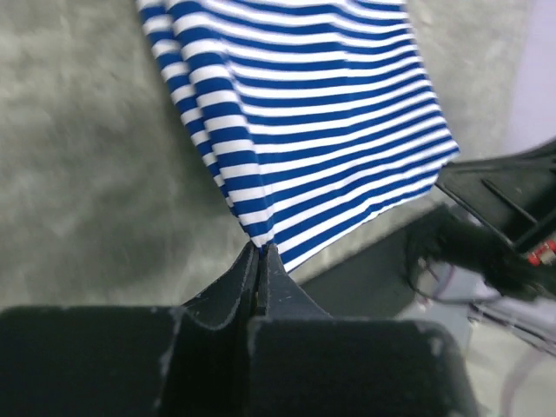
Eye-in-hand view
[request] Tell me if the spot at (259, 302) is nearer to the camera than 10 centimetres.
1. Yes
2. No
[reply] 1. Yes
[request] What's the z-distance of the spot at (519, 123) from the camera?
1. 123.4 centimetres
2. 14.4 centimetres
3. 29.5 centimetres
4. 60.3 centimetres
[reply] 4. 60.3 centimetres
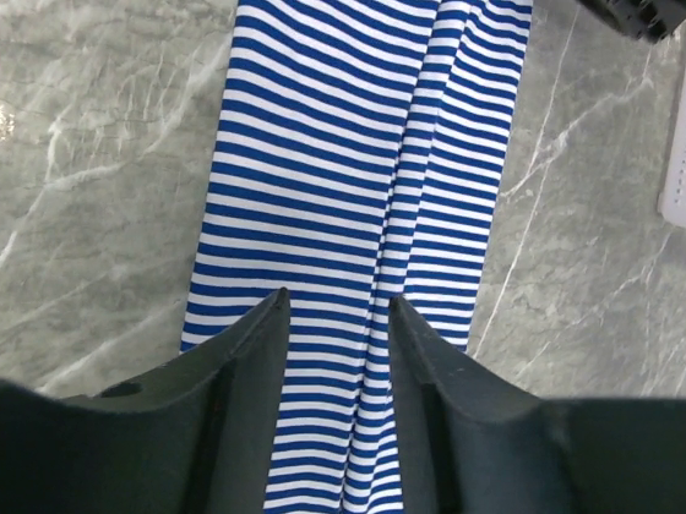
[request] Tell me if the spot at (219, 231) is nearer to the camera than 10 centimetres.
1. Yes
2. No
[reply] 2. No
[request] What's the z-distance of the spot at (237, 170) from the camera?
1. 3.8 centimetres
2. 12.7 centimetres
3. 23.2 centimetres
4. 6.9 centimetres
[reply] 3. 23.2 centimetres
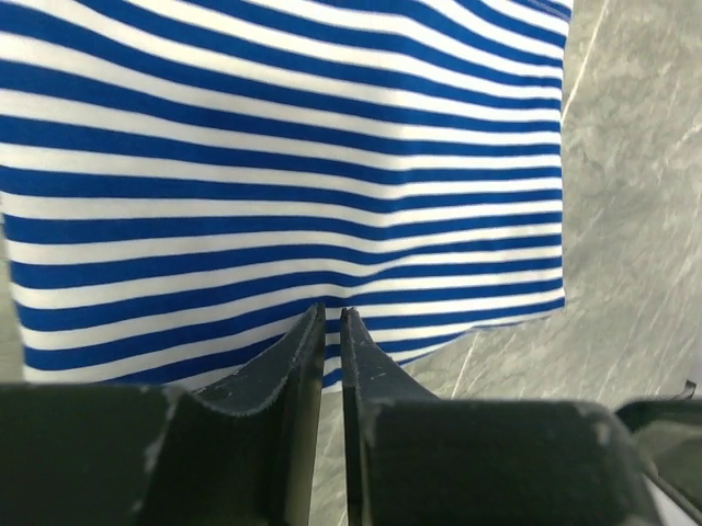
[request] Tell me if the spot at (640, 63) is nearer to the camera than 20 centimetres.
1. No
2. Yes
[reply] 1. No
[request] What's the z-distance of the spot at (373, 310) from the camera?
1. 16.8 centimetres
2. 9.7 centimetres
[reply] 1. 16.8 centimetres
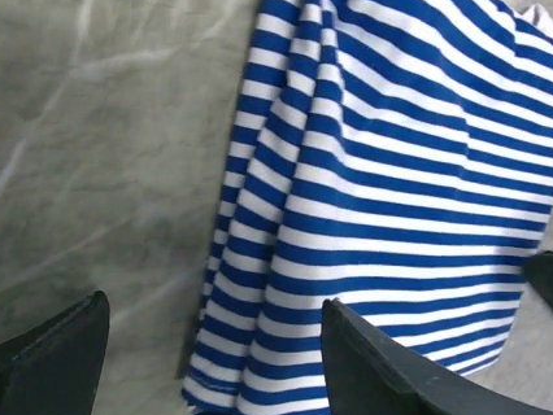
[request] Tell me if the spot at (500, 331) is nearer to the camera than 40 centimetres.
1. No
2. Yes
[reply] 2. Yes
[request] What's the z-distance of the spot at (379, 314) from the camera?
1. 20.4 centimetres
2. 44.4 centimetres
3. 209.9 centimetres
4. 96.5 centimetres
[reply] 1. 20.4 centimetres
